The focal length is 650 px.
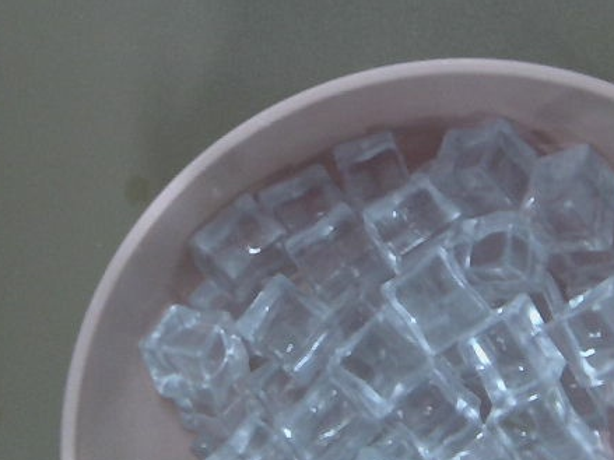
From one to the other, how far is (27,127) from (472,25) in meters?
0.182

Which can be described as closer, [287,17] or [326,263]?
[326,263]

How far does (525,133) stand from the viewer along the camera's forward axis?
0.606 ft

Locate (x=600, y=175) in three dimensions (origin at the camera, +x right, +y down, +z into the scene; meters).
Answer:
(0.085, -0.016, 0.184)

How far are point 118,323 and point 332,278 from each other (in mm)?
63

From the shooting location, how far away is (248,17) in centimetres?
25.2

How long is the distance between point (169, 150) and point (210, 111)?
0.023 m

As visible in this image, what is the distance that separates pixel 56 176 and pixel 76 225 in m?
0.021

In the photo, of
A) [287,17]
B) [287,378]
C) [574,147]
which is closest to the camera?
[574,147]

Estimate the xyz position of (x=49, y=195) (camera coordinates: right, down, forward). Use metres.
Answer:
(-0.105, -0.014, 0.265)

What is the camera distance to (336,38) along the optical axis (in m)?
0.250

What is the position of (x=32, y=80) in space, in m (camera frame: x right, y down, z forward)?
(-0.111, -0.061, 0.261)

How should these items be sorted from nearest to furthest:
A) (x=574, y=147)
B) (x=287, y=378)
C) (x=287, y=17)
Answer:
1. (x=574, y=147)
2. (x=287, y=378)
3. (x=287, y=17)

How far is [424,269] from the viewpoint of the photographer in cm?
19.5

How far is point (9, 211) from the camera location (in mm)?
267

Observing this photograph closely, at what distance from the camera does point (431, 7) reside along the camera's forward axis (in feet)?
0.807

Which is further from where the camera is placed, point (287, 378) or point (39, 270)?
point (39, 270)

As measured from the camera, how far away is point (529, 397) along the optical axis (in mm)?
197

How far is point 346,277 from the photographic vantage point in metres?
0.199

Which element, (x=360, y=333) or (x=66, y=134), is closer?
(x=360, y=333)

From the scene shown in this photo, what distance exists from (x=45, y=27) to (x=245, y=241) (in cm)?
13.4

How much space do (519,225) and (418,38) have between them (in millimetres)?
93

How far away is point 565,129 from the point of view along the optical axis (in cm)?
17.5
